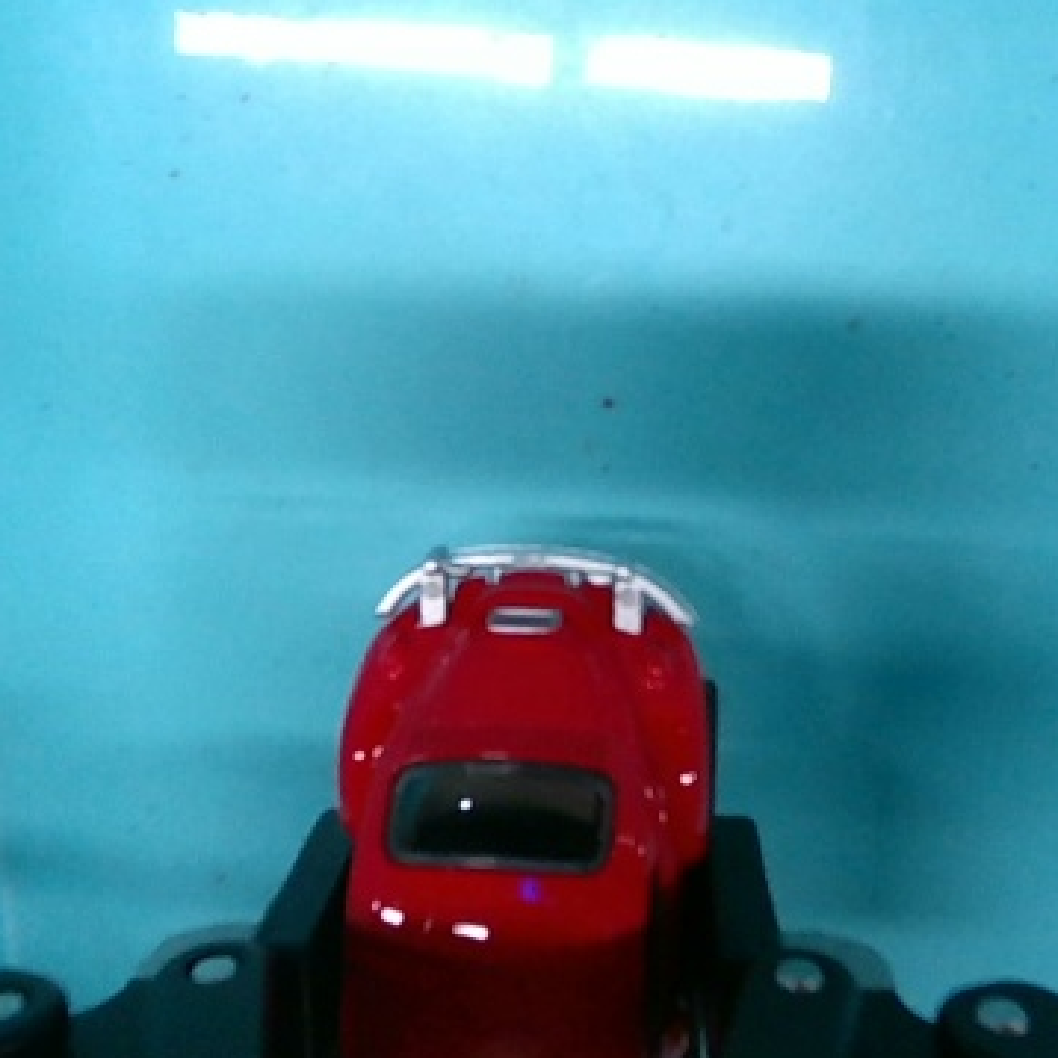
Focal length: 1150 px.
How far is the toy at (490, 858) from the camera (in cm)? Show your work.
Actual size ≈ 4.1 cm
Endpoints: (353, 858), (704, 858)
Size in pixels = 704 - 353 = 351 px
Distance from the camera = focal length * actual size / size in pixels = 1150 * 4.1 / 351 = 13.4 cm
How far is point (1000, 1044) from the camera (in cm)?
10.3
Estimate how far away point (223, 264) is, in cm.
18.0
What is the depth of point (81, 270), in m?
0.180
